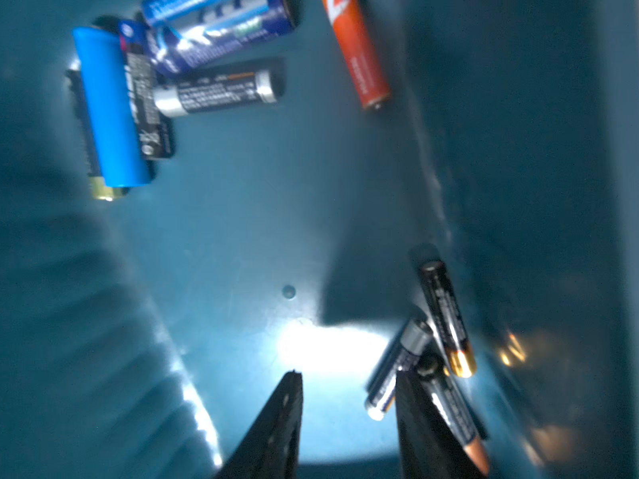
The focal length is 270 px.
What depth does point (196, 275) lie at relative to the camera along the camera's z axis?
0.12 meters

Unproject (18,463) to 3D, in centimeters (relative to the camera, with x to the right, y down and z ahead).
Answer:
(-8.4, 5.8, 8.2)

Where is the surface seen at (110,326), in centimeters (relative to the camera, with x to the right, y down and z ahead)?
(-8.2, 3.2, 11.1)

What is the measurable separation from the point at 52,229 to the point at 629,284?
0.513 feet

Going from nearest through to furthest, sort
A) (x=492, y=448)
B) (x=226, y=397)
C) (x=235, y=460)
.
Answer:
(x=235, y=460) < (x=492, y=448) < (x=226, y=397)

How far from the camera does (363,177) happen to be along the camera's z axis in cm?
9.8

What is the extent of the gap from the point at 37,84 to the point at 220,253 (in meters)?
0.08

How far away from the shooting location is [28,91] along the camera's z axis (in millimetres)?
97

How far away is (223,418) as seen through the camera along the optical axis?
0.14m

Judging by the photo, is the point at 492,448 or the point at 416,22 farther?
the point at 492,448

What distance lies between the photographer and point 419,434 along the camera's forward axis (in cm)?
6.6

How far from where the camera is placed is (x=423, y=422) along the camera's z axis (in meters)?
0.07

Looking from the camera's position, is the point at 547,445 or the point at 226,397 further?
the point at 226,397

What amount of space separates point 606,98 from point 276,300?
108 mm

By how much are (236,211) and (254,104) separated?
38mm

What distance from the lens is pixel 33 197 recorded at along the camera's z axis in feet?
0.32

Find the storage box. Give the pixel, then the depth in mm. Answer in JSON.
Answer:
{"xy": [235, 249], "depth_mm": 113}

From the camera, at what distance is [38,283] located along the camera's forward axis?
3.75 inches
